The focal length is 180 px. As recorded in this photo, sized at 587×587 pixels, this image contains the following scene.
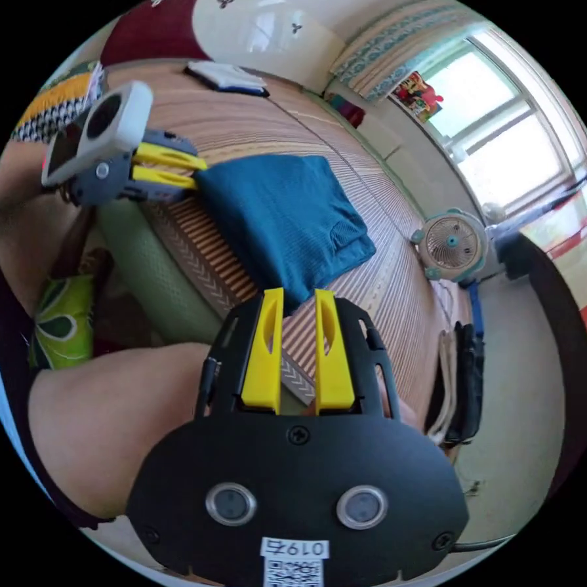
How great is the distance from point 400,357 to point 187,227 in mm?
504

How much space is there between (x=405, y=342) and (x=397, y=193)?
1094 millimetres

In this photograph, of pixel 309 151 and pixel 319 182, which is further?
pixel 309 151

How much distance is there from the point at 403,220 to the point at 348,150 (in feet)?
1.55

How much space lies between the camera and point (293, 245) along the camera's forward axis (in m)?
0.27

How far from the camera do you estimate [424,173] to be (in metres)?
1.20

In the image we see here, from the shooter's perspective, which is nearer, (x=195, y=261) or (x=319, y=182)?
(x=195, y=261)

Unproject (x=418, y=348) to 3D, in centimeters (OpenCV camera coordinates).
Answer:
(36.2, 16.0, 44.6)

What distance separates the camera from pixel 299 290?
254mm

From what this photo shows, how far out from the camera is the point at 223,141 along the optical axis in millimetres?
326

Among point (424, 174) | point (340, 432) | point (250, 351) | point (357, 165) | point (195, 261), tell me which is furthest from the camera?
point (424, 174)

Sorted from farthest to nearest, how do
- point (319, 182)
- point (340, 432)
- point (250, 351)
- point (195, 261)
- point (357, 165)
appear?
point (357, 165) → point (319, 182) → point (195, 261) → point (250, 351) → point (340, 432)

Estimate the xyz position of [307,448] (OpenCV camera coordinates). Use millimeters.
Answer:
(4, 44, 41)

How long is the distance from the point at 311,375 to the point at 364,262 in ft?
0.93

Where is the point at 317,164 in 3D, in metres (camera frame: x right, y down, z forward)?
(0.063, -0.342, 0.415)

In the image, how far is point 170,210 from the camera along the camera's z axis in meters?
0.22

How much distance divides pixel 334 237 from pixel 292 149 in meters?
0.35

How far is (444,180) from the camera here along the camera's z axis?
44.52 inches

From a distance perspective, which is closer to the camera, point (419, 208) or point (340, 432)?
point (340, 432)

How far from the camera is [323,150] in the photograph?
1.884 feet

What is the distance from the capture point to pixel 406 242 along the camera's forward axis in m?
0.70

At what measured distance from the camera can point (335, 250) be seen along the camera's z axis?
0.34 meters

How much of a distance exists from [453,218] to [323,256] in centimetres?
78.9
